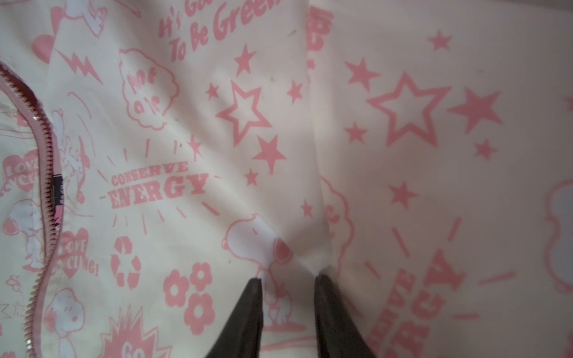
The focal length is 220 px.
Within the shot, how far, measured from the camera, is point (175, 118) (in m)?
0.107

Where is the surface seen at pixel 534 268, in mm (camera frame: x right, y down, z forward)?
(76, 26, 67)

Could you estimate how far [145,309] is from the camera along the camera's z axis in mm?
119

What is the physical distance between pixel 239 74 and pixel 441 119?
8.1 cm

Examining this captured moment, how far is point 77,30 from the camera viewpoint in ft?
0.417

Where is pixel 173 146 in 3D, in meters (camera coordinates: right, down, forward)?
(-0.057, -0.016, 0.109)

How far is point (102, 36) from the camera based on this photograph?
119 millimetres

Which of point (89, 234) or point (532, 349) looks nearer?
point (532, 349)

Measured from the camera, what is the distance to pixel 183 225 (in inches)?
4.23

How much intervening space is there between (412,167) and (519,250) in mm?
39

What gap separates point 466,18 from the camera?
7.1 cm

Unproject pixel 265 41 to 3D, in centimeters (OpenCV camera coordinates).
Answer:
(-0.9, -5.5, 9.1)

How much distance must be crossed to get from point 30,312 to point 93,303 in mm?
65

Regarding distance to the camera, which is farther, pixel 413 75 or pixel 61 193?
pixel 61 193

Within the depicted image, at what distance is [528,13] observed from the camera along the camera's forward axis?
0.066 meters

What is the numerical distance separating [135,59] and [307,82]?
0.315 ft

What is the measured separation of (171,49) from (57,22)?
9.5 cm

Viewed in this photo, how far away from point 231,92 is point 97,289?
14.2 cm

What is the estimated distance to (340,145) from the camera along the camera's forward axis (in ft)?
0.272

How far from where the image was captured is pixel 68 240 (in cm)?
14.7
